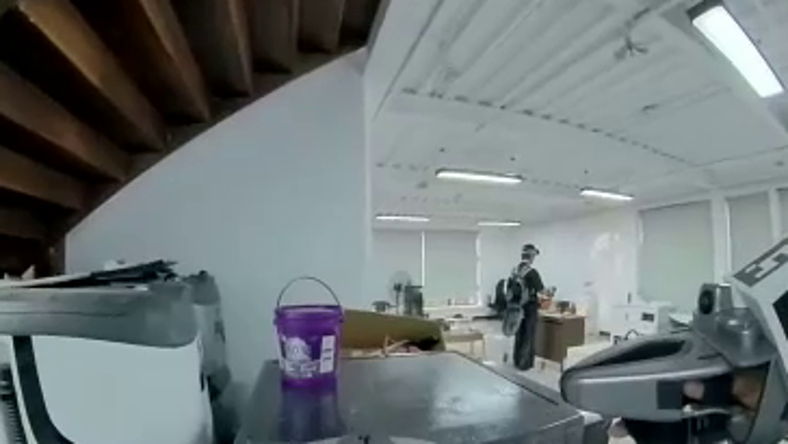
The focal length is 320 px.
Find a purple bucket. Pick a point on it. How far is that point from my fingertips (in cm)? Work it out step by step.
Where the fingertips would meet: at (380, 421), depth ≈ 11.0 cm
Purple bucket: at (308, 330), depth ≈ 70.3 cm
Ahead = object depth − fingertip depth = 70.3 − 11.0 = 59.3 cm
Right of the fingertips ≈ -11.7 cm
Down from the fingertips ≈ 7.5 cm
Straight-line distance = √(ahead² + right² + down²) = √(59.3² + (-11.7)² + 7.5²) = 60.9 cm
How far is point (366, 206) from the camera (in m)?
1.946
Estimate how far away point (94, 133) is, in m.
1.173
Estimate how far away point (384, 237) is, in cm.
522.9
